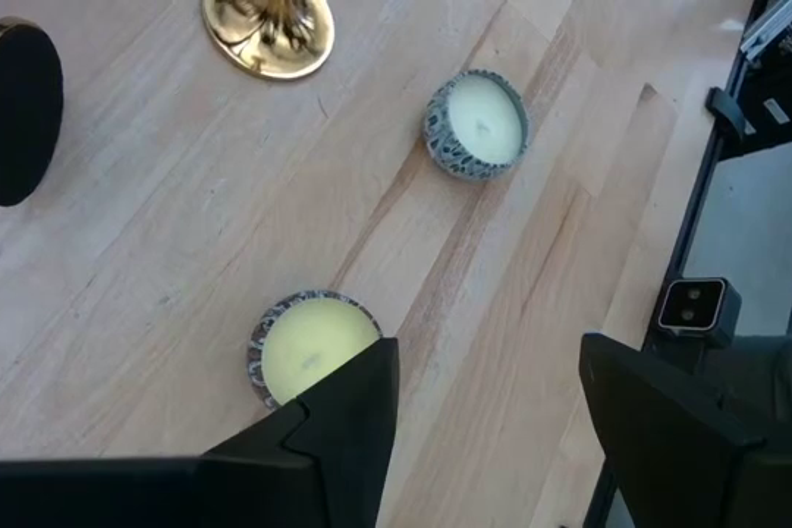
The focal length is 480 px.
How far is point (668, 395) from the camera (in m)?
0.07
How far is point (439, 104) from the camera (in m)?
0.27
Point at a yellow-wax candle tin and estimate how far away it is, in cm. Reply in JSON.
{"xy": [311, 348], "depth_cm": 21.9}
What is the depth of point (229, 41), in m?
0.24
